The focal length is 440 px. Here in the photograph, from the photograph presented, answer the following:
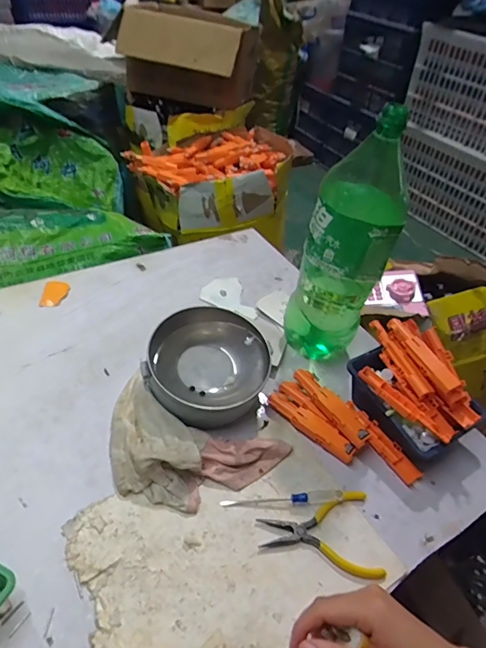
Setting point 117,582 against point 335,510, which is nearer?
point 117,582

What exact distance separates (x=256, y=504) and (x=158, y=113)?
0.928 metres

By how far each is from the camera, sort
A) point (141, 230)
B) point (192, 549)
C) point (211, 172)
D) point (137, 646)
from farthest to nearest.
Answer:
point (211, 172), point (141, 230), point (192, 549), point (137, 646)

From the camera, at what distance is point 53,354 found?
57.4cm

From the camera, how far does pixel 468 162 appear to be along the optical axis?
1.626 metres

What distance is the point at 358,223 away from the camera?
46.4 cm

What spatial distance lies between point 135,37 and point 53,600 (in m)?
1.064

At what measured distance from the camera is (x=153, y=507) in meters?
0.445

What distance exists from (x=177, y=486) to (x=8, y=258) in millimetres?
498

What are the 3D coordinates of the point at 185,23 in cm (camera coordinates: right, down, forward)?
(-12.4, -65.0, 95.2)

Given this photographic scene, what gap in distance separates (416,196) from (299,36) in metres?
0.897

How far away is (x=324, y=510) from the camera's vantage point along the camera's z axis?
458 mm

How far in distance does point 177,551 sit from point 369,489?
216 millimetres

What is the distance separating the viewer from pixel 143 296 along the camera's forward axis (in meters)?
0.680

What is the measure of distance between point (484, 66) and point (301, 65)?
1007 mm

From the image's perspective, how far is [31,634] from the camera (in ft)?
1.178

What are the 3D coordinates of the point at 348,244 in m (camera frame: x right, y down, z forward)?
(0.116, -0.088, 0.484)

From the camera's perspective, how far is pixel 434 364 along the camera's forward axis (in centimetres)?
50.7

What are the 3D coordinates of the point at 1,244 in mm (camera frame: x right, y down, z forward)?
(-399, -131, 725)

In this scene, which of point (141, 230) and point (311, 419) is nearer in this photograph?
point (311, 419)

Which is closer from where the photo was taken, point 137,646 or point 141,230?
point 137,646

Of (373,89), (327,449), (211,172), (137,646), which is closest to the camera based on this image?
(137,646)

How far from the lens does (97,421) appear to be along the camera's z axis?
50.9 centimetres
